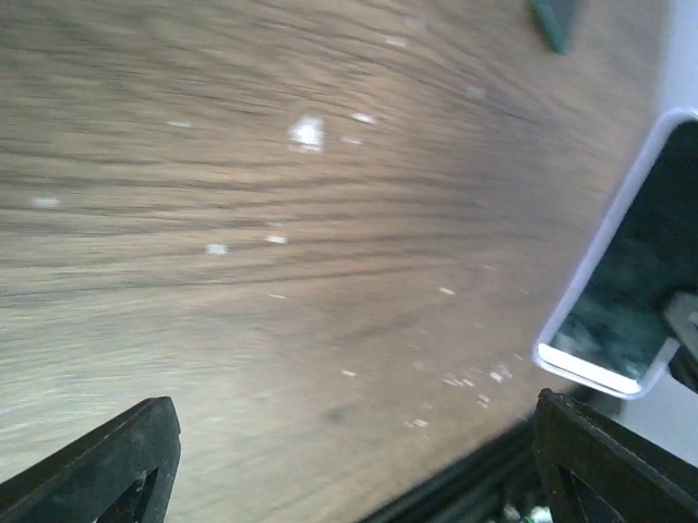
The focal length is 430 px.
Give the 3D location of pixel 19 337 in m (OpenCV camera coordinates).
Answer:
(-0.122, 0.026, 0.154)

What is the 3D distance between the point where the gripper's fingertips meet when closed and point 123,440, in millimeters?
46

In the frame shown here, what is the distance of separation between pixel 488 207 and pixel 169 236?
0.840 feet

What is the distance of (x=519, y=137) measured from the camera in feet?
1.214

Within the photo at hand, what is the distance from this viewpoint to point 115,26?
160 millimetres

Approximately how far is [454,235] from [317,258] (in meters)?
0.129

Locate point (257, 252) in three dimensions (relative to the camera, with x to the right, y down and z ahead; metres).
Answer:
(-0.048, -0.007, 0.216)

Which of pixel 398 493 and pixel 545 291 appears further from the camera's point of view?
pixel 545 291

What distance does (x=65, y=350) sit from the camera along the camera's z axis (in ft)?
0.541

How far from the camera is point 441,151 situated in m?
0.301

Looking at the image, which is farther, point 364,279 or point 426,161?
point 426,161

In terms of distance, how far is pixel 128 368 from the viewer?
18.1 cm

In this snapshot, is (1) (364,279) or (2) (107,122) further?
(1) (364,279)

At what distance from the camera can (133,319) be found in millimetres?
180

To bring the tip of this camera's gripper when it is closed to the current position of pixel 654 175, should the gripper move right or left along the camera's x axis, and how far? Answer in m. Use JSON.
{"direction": "right", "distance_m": 0.151}

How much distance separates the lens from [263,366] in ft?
0.747

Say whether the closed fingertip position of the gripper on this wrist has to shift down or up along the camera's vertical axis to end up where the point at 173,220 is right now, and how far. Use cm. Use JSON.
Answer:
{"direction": "up", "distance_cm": 5.4}

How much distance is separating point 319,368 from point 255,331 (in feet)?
0.172

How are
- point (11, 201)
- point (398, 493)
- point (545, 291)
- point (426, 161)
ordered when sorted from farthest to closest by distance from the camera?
1. point (545, 291)
2. point (398, 493)
3. point (426, 161)
4. point (11, 201)

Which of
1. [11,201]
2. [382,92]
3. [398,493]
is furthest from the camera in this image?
[398,493]

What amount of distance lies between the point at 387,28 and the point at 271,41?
0.084 meters

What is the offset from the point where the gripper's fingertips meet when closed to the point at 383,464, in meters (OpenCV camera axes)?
(0.021, 0.110, 0.214)

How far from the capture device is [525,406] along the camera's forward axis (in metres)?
0.460

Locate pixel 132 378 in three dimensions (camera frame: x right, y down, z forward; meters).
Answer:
(-0.095, 0.049, 0.183)

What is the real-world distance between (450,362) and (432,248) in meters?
0.101

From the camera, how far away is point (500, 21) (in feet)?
1.074

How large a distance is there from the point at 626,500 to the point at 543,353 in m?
0.186
